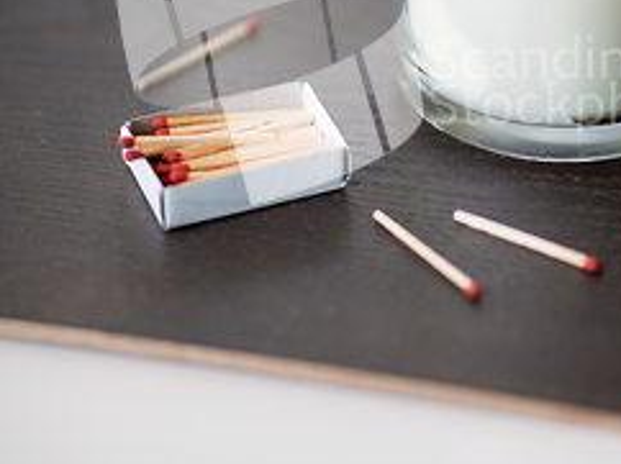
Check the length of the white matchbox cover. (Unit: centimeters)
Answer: 5.0 cm.
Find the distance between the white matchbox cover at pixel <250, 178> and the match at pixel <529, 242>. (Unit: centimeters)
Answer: 6.7 cm.
